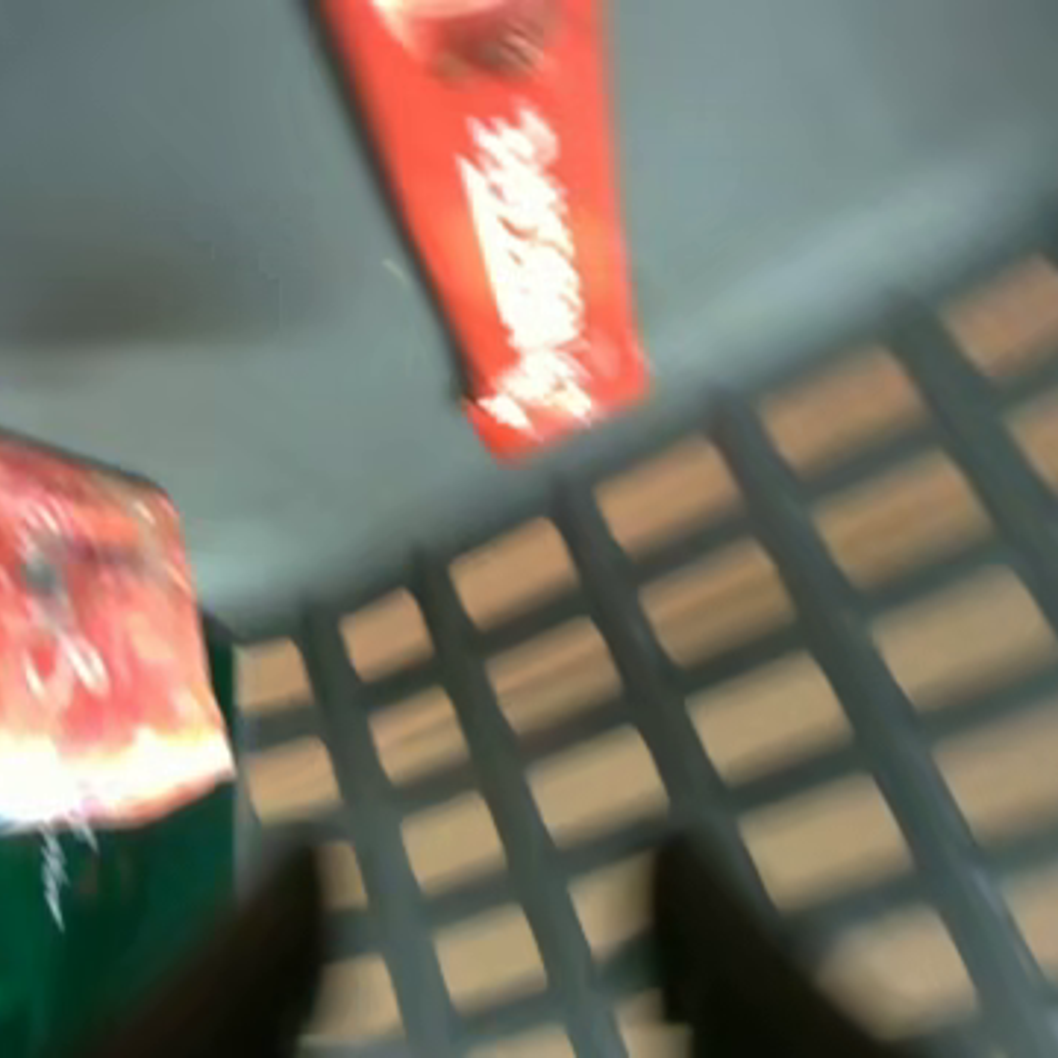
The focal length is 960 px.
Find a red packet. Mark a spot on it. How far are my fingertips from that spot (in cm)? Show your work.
Where the fingertips would meet: pixel (490, 869), depth ≈ 9.5 cm
Red packet: pixel (474, 72), depth ≈ 10.4 cm
Forward = object depth − fingertip depth = 10.4 − 9.5 = 0.9 cm
Right of the fingertips ≈ -0.2 cm
Down from the fingertips ≈ -8.4 cm
Distance = √(forward² + right² + down²) = √(0.9² + (-0.2)² + (-8.4)²) = 8.5 cm
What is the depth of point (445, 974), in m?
0.187
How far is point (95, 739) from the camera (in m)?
0.131
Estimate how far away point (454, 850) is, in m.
0.191
